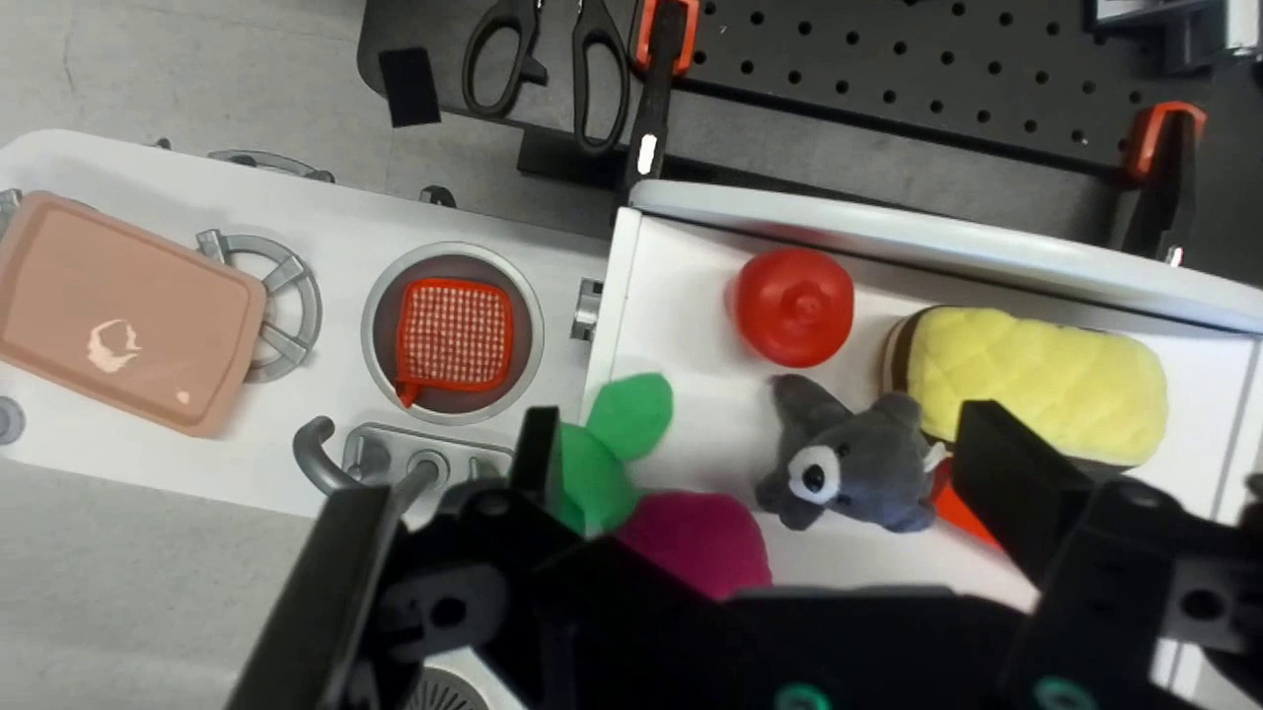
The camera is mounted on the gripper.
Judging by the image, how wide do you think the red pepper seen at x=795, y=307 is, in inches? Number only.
1.5
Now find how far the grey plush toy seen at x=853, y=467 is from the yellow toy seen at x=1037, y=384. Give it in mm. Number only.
63
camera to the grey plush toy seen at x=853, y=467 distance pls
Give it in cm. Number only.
22.8
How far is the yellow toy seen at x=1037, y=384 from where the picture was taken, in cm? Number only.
22.7
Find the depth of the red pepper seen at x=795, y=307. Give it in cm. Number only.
22.7
